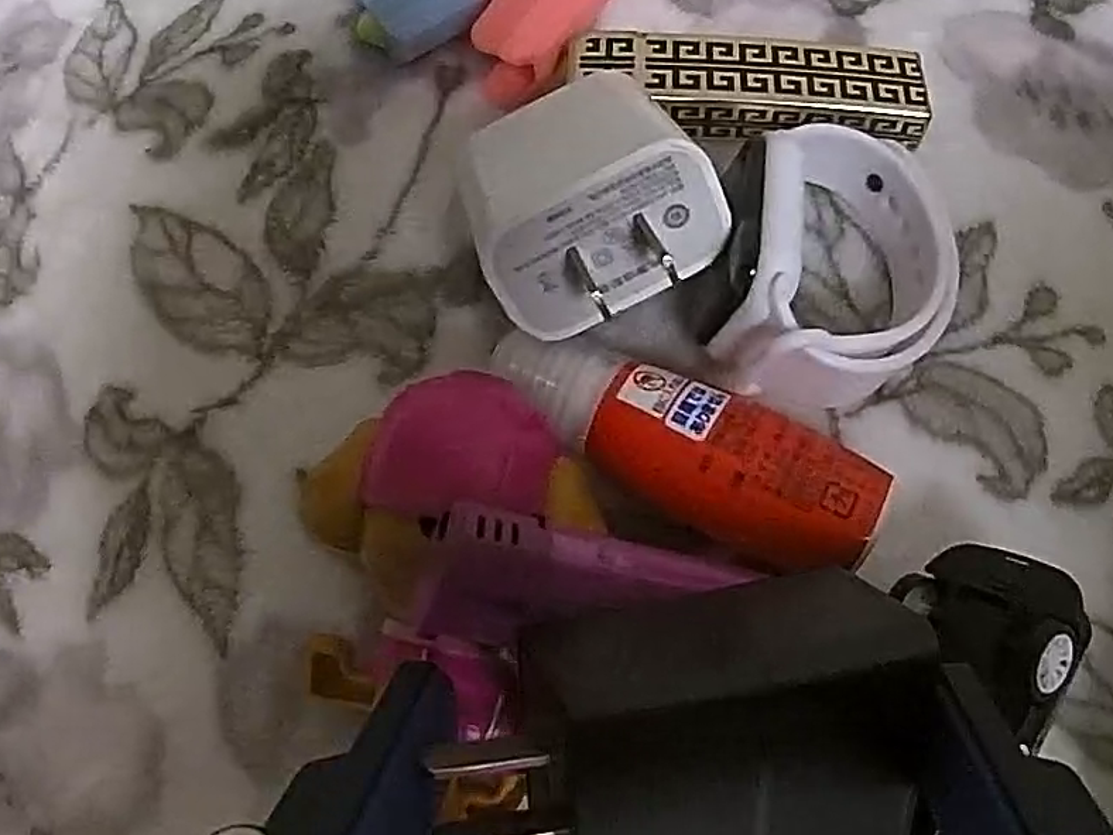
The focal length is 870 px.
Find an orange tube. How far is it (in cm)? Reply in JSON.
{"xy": [725, 464], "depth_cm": 14.4}
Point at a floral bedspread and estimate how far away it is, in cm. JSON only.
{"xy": [19, 222], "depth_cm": 17.4}
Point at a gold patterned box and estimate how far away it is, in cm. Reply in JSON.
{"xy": [733, 88], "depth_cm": 17.3}
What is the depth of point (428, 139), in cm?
18.3
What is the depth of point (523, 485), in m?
0.128
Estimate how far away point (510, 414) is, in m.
0.131
